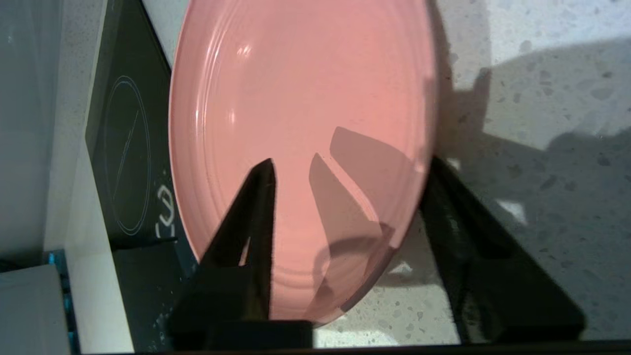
Work out how far the surface at x=203, y=57 is from the camera's viewpoint. (in cm) Number only.
24.6
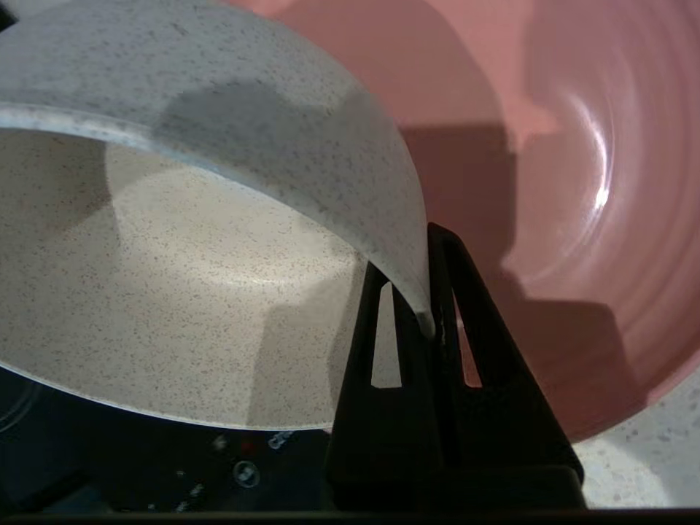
Work out how far the surface at x=533, y=109 is from the camera's viewpoint. (in cm) Number only.
15.8
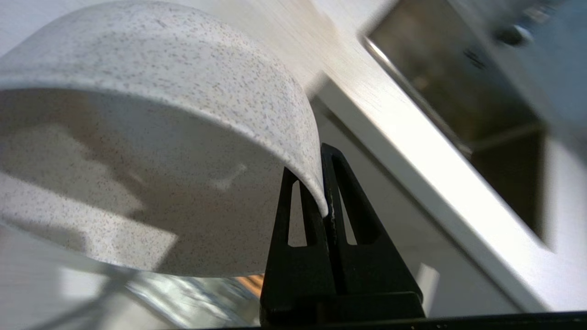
Work out how far the surface at x=290, y=58 is from the camera's viewpoint. (in cm) Number only.
35.9
